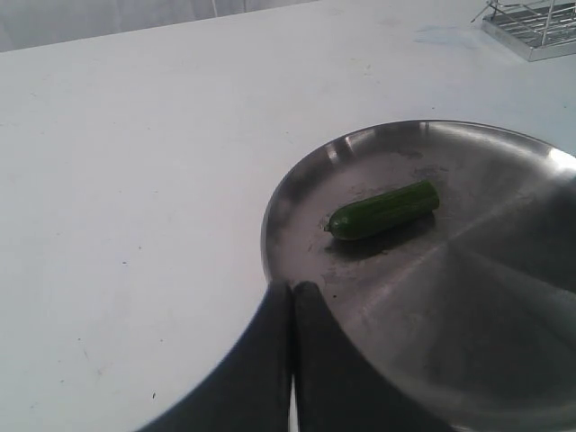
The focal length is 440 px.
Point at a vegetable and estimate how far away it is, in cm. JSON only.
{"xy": [382, 210], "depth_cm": 30.6}
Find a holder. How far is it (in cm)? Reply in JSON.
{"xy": [531, 27], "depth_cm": 57.1}
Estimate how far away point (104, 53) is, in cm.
61.8
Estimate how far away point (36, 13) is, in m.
0.687
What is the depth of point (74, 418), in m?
0.240
